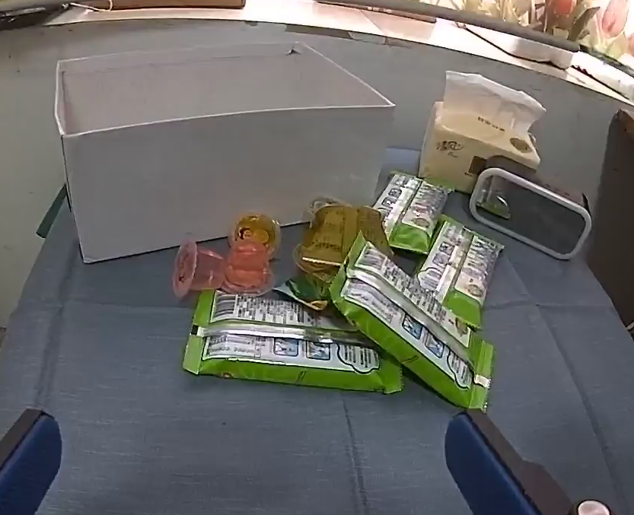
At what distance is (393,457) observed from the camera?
281 mm

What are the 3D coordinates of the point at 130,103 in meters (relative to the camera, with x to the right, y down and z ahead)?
(-0.207, -0.178, 0.482)

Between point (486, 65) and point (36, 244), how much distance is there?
2.716 feet

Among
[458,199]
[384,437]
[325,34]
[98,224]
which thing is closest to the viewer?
[384,437]

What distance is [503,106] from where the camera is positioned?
1.642 feet

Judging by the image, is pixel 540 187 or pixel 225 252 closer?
pixel 225 252

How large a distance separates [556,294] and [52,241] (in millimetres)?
490

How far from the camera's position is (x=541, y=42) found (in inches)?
25.31

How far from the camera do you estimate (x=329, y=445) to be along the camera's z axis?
0.924 feet

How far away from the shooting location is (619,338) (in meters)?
0.402

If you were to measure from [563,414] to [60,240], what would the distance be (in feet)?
1.504

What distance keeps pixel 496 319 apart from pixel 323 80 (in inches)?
12.36

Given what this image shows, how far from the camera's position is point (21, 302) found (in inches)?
12.58

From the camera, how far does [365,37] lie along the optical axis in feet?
1.983

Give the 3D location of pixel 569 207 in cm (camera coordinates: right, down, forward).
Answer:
(27.1, -5.5, 44.7)

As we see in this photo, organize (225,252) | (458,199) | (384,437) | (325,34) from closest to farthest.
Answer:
(384,437) < (225,252) < (458,199) < (325,34)

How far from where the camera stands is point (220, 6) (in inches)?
23.83

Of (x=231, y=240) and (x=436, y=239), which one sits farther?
(x=436, y=239)

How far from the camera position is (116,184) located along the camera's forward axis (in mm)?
327

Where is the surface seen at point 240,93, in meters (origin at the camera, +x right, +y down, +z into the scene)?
(-0.090, -0.201, 0.545)

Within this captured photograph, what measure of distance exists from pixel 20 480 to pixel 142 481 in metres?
0.192

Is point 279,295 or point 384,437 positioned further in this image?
point 279,295

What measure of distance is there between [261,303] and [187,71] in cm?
31.1
